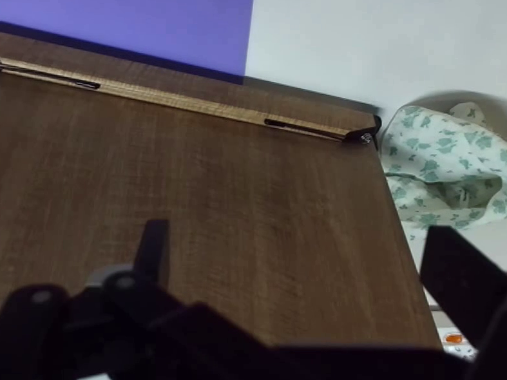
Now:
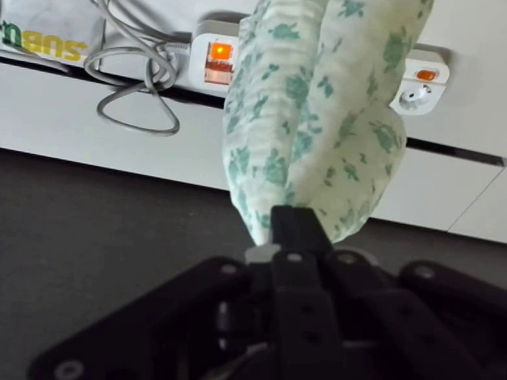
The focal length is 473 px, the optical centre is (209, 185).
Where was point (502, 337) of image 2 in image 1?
on the gripper
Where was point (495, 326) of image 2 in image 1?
on the gripper
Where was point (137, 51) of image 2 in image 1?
hidden
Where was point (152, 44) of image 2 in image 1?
hidden
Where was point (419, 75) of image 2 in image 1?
hidden
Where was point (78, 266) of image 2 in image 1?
out of view
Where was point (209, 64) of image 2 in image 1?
hidden
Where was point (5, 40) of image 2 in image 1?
hidden
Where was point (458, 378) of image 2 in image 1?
on the gripper
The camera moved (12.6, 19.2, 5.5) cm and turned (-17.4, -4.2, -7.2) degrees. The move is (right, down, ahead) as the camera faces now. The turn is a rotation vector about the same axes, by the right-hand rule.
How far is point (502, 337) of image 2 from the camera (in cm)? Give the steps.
Same point in image 1: it moves with the camera, so can't triangulate
Depth ≈ 10.4 cm
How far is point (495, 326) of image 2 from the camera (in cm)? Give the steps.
Same point in image 1: it moves with the camera, so can't triangulate
Depth ≈ 10.4 cm
